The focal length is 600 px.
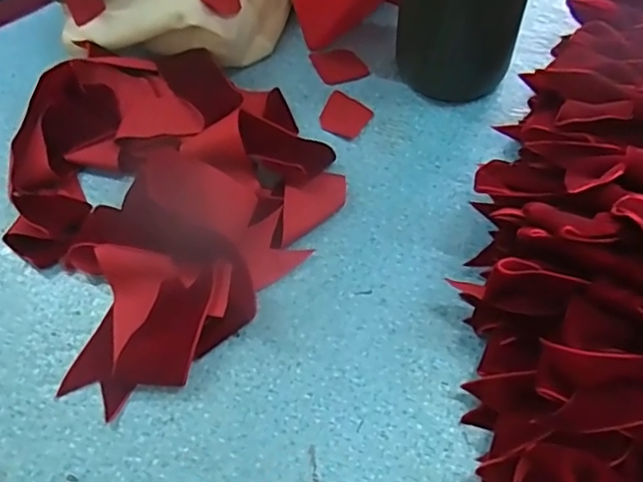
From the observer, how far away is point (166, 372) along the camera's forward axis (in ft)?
1.039

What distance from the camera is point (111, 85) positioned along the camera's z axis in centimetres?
42.6

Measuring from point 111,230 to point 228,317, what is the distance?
0.099 metres

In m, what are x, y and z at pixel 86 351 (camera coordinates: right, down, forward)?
(-0.135, 0.063, 0.340)

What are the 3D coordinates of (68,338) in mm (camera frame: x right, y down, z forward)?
(-147, 56, 346)

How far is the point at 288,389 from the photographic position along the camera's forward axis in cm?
32.4

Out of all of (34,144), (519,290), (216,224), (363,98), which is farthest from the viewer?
(363,98)

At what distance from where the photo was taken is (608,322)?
0.923 ft

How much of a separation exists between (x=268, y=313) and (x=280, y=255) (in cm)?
3.7

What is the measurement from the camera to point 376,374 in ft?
1.069

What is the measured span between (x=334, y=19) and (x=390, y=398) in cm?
27.0

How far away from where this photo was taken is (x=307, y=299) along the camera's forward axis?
1.156 feet

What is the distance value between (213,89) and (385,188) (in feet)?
0.449

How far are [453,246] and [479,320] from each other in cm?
5.6

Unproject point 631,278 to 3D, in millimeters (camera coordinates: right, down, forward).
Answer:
(145, 17, 278)

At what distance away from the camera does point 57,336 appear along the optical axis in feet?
1.136

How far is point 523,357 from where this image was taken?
30.8 centimetres

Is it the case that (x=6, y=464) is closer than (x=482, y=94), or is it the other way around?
(x=6, y=464)

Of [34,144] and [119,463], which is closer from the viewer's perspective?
[119,463]

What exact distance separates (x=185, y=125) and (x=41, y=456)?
217 mm

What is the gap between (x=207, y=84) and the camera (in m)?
0.414

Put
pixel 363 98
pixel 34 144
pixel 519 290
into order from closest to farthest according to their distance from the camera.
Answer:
pixel 519 290, pixel 34 144, pixel 363 98

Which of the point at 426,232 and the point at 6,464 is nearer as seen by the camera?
the point at 6,464
